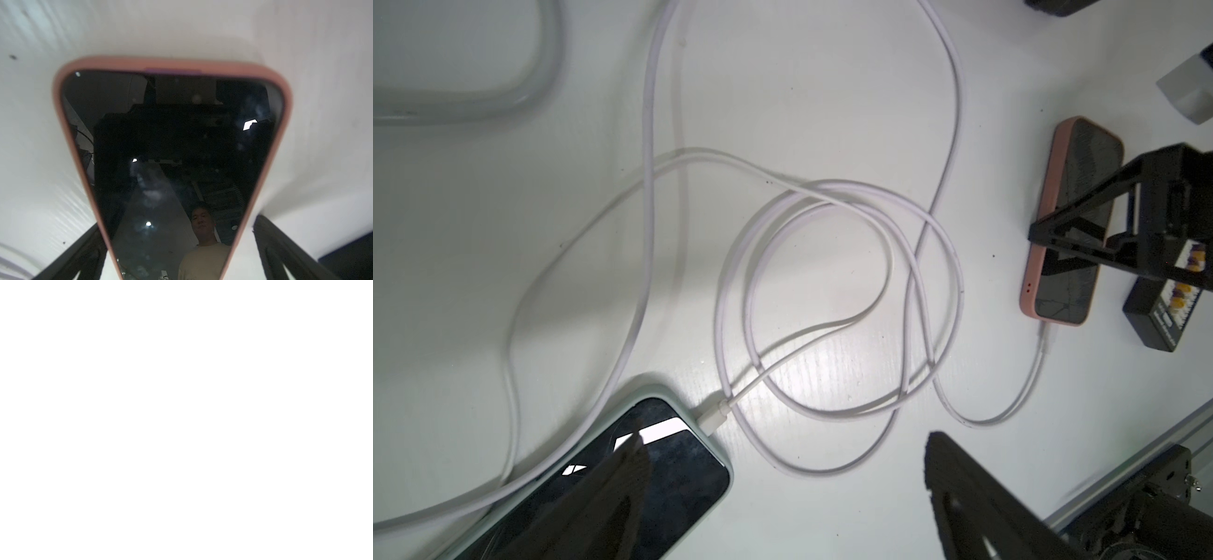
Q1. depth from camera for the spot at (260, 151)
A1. 7.0 cm

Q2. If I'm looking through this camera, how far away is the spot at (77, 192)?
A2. 8.4 cm

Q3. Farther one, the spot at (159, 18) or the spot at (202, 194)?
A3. The spot at (202, 194)

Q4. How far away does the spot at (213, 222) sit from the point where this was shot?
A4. 8.5 cm

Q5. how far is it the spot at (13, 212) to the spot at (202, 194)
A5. 11.4 cm

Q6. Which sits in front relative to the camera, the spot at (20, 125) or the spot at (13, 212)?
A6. The spot at (20, 125)

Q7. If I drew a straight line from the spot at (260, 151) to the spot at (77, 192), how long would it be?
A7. 9.6 cm

